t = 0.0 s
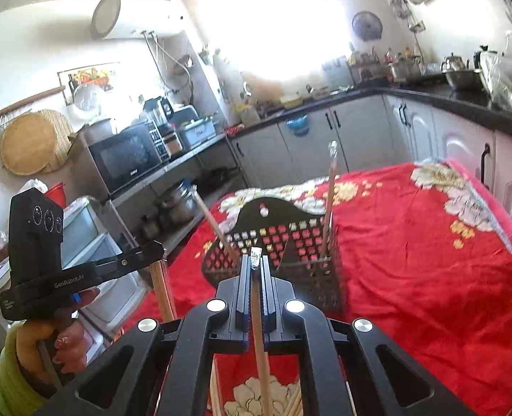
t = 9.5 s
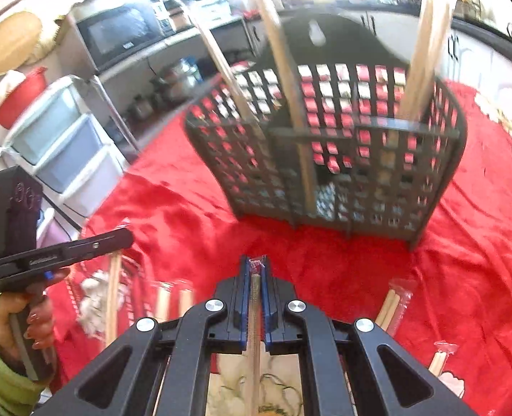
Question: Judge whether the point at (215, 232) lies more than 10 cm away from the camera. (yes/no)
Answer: yes

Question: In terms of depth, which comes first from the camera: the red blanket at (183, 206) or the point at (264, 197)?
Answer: the point at (264, 197)

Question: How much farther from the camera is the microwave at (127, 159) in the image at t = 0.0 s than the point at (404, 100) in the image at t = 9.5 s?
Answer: 82.9 cm

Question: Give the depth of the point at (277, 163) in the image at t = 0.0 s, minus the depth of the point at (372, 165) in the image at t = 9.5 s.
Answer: 164.4 cm

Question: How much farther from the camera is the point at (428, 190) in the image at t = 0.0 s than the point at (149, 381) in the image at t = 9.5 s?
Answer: 31.6 cm

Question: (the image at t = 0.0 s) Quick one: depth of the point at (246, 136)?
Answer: 171.4 cm

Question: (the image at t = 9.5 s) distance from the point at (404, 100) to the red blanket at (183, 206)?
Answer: 23.9 cm

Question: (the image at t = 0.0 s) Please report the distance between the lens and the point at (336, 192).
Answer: 51.0 cm

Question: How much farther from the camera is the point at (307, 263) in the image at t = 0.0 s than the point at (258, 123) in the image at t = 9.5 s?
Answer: 10.5 cm

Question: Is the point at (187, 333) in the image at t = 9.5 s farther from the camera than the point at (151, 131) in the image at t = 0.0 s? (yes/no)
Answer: no

